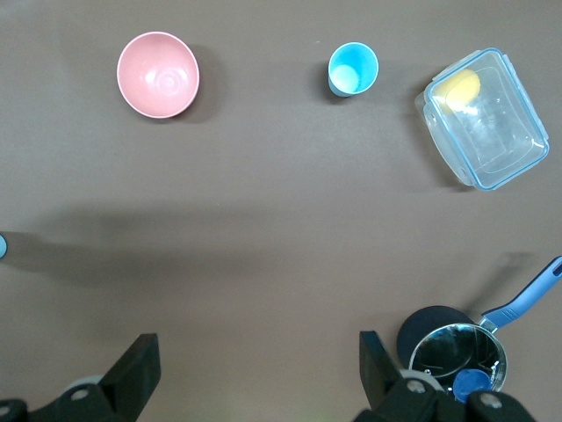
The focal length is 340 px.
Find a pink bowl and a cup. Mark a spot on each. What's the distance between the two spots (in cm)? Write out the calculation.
Pink bowl: pixel (156, 66), depth ≈ 57.7 cm
Cup: pixel (354, 63), depth ≈ 57.3 cm
Gap across the image ≈ 33.7 cm
Depth gap = 57.7 - 57.3 = 0.4 cm
Distance = √(gap across the image² + depth gap²) = √(33.7² + 0.4²) = 33.7 cm
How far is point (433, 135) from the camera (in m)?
0.566
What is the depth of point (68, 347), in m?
0.676
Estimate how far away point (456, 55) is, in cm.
58.4
